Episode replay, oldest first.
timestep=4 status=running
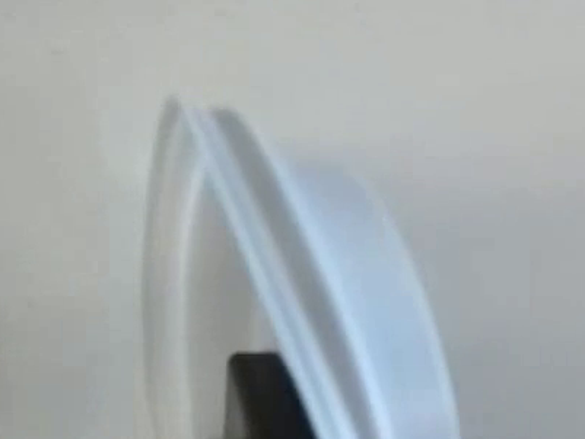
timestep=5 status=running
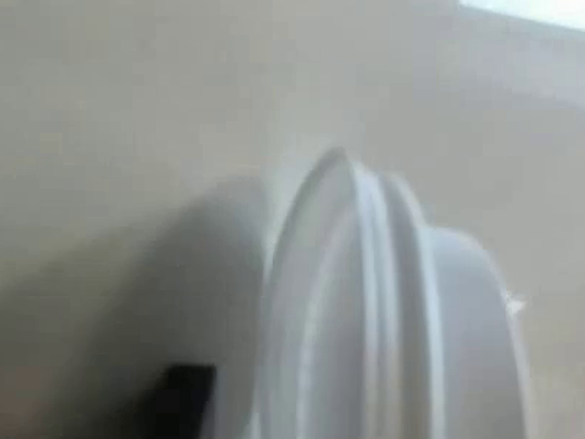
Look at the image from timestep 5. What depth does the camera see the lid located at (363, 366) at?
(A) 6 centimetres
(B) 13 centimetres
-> B
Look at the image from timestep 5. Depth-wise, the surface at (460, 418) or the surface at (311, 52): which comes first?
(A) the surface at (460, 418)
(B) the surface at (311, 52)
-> A
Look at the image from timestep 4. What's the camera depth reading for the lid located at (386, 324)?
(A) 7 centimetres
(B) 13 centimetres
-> B
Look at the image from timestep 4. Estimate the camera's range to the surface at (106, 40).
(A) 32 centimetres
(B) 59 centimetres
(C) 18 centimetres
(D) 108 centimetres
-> C
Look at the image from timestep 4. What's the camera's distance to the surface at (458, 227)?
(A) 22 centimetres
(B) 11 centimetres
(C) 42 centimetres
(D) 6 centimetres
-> A
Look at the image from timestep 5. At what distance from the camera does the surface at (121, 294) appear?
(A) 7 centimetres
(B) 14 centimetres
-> B
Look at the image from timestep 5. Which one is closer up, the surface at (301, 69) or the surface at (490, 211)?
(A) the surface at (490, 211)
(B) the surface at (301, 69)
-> B
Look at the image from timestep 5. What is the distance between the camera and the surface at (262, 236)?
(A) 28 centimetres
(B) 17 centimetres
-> B
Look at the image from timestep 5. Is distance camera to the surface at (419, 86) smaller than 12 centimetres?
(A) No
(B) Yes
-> A
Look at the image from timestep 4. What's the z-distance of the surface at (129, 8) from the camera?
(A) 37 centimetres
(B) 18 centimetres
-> B
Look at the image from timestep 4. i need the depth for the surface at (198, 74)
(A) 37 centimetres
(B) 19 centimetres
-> B
